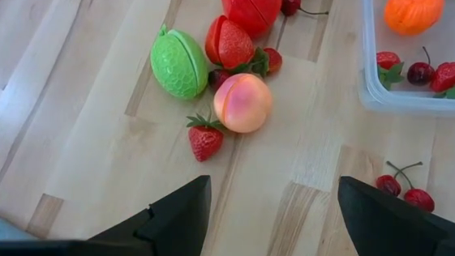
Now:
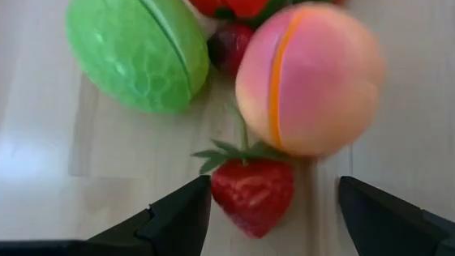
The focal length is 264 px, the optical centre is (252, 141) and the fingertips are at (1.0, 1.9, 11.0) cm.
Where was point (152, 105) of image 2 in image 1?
[179, 94]
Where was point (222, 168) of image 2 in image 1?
[197, 126]
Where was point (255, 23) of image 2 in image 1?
[231, 72]
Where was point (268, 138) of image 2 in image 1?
[221, 120]
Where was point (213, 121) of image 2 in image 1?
[201, 107]
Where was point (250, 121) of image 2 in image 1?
[216, 111]
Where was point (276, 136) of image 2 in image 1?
[224, 121]
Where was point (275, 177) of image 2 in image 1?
[217, 134]
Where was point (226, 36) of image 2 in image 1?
[217, 74]
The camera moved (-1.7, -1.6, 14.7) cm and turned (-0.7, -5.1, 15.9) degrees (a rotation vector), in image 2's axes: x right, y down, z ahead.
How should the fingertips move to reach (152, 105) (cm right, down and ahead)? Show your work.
Match in image 1: (179, 94)
Lens distortion: small
Without the rotation = (179, 94) rotated by (0.7, 5.1, -15.9) degrees = (193, 110)
Shift in x = 193 - 152 = 41 px
Pixels from centre = 193 - 252 = -59 px
Depth = (focal length * move right - pixels from centre * move ahead) / shift = (264 * (-1.7) - (-59) * 14.7) / 41 = (-448.8 - (-867.3)) / 41 = 418.5 / 41 = 10.2 cm
Right of the camera = (x - centre x) * depth / focal length = (152 - 252) * 10.2 / 264 = -3.9 cm
Down from the camera = (y - centre y) * depth / focal length = (105 - 141) * 10.2 / 264 = -1.4 cm
Offset = (right, down, depth) - fingertips = (-3.9, -1.4, 10.2) - (1.0, 1.9, 11.0) = (-4.9, -3.3, -0.8) cm
Between the fingers? no
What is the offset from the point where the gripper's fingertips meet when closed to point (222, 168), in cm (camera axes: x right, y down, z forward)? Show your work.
Match in image 1: (197, 126)
Lens distortion: small
Without the rotation = (197, 126) rotated by (0.7, 5.1, -15.9) degrees = (218, 135)
Shift in y = 135 - 168 = -33 px
Pixels from centre = 135 - 141 = -6 px
Depth = (focal length * move down - pixels from centre * move ahead) / shift = (264 * (-1.6) - (-6) * 14.7) / (-33) = (-422.4 - (-88.2)) / (-33) = -334.2 / (-33) = 10.1 cm
Right of the camera = (x - centre x) * depth / focal length = (222 - 252) * 10.1 / 264 = -1.1 cm
Down from the camera = (y - centre y) * depth / focal length = (168 - 141) * 10.1 / 264 = 1.0 cm
Offset = (right, down, depth) - fingertips = (-1.1, 1.0, 10.1) - (1.0, 1.9, 11.0) = (-2.1, -0.9, -0.9) cm
Between the fingers? maybe
